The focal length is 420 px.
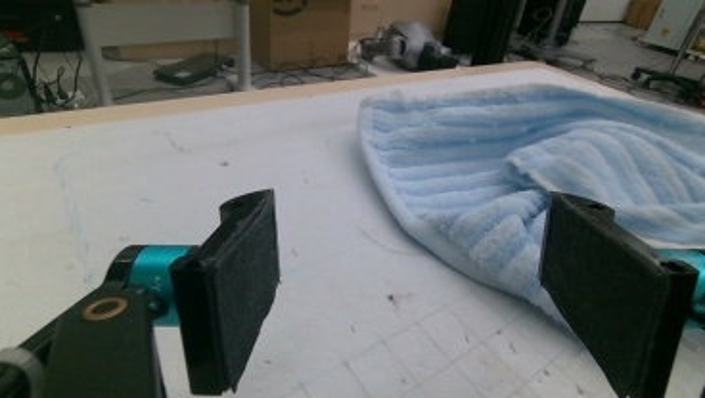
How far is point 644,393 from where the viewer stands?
2.71 inches

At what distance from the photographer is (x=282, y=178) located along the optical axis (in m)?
0.278

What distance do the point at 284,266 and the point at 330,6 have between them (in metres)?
2.215

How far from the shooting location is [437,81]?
1.634 feet

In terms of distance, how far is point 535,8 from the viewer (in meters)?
3.348

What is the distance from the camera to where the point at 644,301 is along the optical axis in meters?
0.068

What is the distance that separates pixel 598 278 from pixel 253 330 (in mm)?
70

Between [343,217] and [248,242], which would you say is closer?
[248,242]

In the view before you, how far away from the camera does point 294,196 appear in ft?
0.863

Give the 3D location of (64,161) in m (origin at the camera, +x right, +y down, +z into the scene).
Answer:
(-0.182, -0.024, 0.267)

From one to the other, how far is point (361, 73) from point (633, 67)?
2.464m

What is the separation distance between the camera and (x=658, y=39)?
11.678ft

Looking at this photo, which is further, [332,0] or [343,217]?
[332,0]

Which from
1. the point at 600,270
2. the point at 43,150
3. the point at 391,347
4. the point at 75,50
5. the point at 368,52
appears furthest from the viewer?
the point at 368,52

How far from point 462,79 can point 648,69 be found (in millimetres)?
3530

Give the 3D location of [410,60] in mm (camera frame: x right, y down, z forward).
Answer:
(334, -789, 2340)

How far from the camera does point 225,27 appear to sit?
5.729 feet

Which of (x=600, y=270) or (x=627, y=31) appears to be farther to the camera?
(x=627, y=31)

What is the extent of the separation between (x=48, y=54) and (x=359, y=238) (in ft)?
7.782

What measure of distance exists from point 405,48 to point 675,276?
7.998 feet

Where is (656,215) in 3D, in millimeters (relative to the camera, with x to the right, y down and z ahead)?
(172, 9, 226)

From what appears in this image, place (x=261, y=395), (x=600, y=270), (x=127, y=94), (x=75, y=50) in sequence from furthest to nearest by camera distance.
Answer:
(x=75, y=50)
(x=127, y=94)
(x=261, y=395)
(x=600, y=270)

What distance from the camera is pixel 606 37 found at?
4.081 metres
